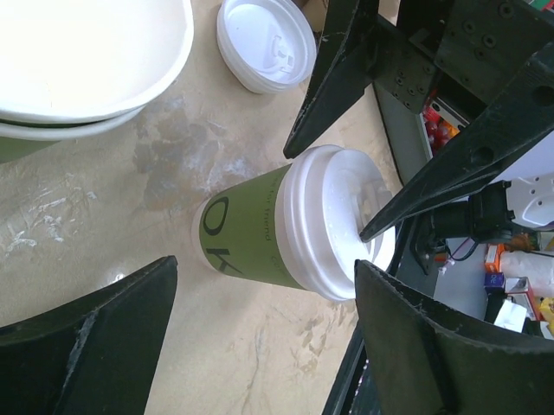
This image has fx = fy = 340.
Of the spot at (62, 335) and the spot at (391, 314), the more distant from the viewpoint is the spot at (391, 314).
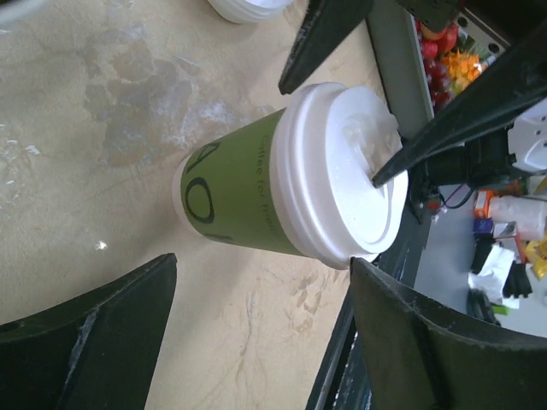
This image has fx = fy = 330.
Of the spot at (293, 27) and the spot at (446, 284), the more distant from the viewpoint is the spot at (446, 284).
